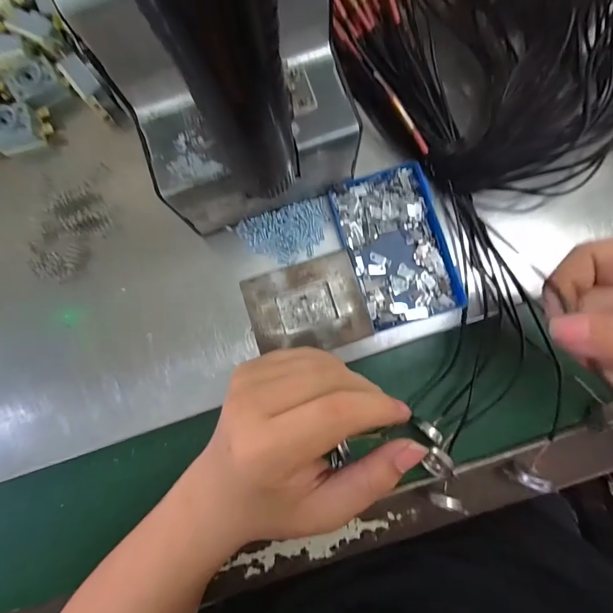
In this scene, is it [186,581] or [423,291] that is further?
[423,291]

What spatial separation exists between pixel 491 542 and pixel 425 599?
64 millimetres

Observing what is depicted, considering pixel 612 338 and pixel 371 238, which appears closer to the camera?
pixel 612 338

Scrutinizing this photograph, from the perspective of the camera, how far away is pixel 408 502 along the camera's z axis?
0.28 metres

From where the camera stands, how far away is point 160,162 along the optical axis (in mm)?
206

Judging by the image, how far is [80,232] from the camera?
0.28 m

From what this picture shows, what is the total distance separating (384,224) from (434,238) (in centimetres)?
3.8

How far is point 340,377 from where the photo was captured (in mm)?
176

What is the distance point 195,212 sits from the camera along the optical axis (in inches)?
9.23

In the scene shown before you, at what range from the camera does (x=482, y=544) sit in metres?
0.27

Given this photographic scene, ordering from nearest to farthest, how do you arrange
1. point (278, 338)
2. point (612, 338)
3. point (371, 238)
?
point (612, 338) → point (278, 338) → point (371, 238)

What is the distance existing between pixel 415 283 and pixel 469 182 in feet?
0.27

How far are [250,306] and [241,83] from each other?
0.492 feet

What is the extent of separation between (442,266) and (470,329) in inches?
1.99

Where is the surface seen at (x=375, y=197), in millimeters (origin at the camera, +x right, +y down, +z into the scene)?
(52, -82, 273)

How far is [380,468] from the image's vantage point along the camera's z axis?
16.5 cm

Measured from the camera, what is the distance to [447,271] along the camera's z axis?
0.26 metres

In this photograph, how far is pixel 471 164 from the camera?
257 millimetres

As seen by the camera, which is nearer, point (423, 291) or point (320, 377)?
point (320, 377)

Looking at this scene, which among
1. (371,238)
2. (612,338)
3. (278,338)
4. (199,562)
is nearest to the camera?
(612,338)

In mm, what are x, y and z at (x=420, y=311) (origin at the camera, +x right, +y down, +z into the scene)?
(83, 4, 265)

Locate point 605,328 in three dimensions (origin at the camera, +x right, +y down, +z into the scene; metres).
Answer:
(0.137, 0.010, 0.165)

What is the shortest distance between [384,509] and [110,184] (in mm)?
342
